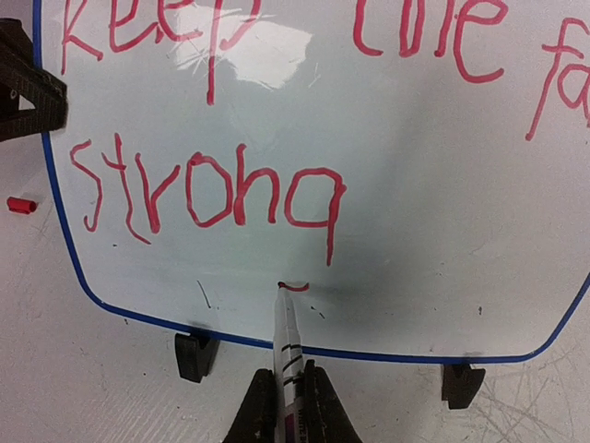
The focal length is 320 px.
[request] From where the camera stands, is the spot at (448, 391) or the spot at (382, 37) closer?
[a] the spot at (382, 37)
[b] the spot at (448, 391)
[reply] a
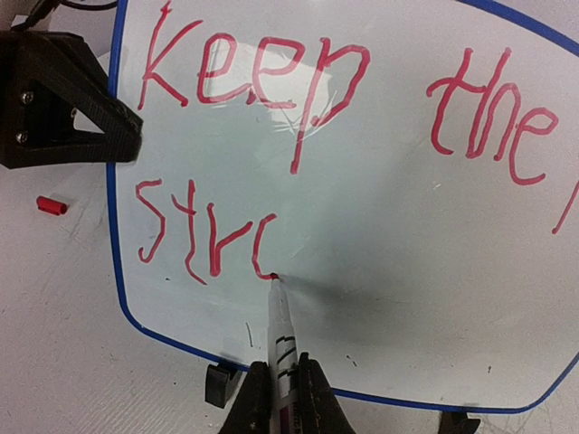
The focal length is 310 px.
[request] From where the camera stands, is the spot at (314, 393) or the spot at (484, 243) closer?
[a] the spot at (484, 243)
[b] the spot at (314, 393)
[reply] b
